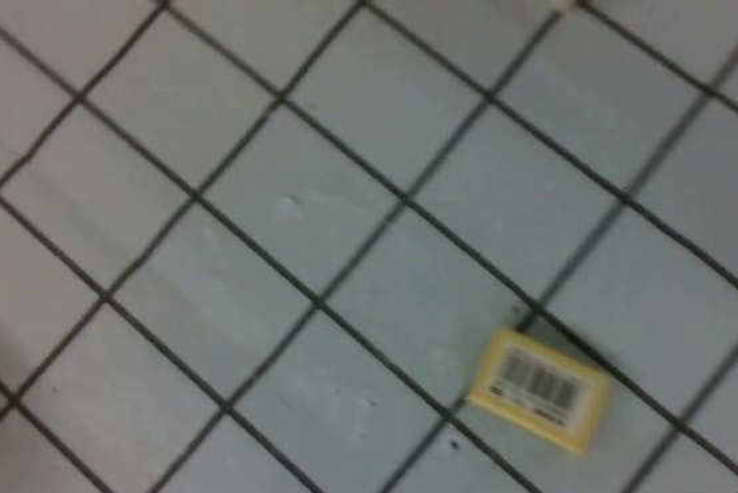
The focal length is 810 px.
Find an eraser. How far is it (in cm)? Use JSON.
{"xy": [529, 383], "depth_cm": 23.9}
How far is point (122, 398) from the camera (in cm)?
24.7
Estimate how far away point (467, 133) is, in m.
0.255
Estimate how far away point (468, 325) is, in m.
0.245
